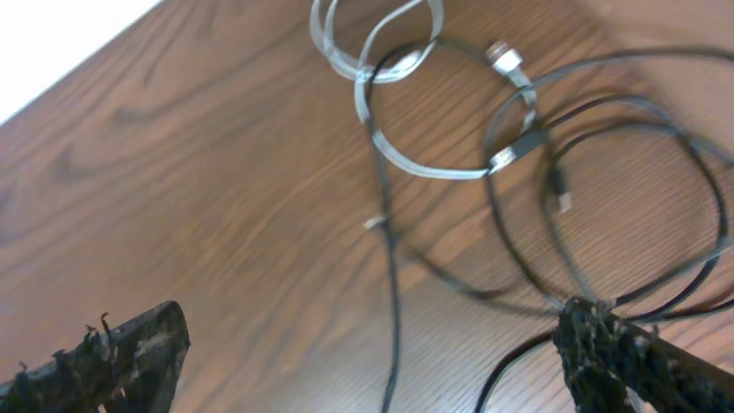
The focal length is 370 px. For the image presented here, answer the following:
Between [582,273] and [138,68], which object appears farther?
[138,68]

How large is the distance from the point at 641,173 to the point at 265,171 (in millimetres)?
306

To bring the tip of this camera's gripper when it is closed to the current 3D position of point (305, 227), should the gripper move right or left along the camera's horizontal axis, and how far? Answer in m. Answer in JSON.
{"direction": "left", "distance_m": 0.049}

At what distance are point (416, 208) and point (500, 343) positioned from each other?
0.125 m

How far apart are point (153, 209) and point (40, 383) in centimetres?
31.2

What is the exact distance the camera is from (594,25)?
0.300m

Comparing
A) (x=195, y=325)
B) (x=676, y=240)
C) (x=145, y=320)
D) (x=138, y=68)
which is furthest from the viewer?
(x=138, y=68)

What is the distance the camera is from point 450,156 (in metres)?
0.308

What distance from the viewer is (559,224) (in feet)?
0.961

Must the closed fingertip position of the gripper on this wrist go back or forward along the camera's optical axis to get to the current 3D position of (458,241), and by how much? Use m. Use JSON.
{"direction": "forward", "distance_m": 0.207}

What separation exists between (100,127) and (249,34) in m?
0.168

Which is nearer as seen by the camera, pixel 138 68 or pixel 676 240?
pixel 676 240

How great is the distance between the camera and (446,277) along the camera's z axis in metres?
0.301

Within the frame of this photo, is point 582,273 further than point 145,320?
Yes

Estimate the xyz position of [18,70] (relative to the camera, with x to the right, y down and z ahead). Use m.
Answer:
(-0.306, -0.119, 0.328)

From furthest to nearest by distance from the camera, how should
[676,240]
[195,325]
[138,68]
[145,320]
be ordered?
[138,68] → [195,325] → [676,240] → [145,320]

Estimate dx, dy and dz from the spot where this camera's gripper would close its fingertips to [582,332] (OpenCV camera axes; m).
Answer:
(0.051, -0.005, -0.009)

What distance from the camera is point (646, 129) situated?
289 millimetres

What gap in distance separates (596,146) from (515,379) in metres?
0.194

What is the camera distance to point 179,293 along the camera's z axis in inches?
12.93

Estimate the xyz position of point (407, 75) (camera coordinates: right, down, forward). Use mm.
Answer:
(38, -110, 317)

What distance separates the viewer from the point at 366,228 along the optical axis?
312 mm

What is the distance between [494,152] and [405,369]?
19.1 centimetres

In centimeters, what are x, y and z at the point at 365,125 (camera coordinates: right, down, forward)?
(0.1, -6.7, 31.8)

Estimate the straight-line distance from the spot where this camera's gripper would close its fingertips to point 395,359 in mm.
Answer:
227

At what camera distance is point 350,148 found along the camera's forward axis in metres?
0.319

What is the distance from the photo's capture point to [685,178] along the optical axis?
284 mm
